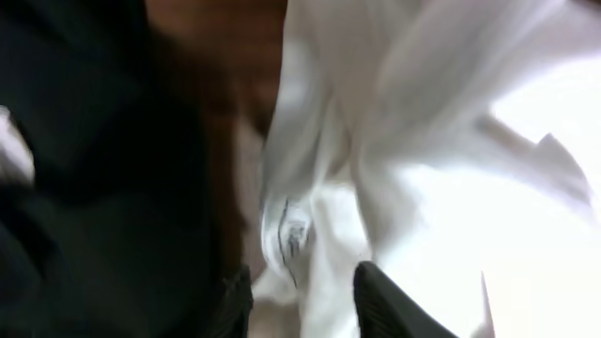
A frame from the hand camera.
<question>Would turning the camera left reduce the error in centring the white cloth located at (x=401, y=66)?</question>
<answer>no</answer>
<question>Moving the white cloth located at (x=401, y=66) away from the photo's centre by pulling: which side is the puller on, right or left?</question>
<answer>right</answer>
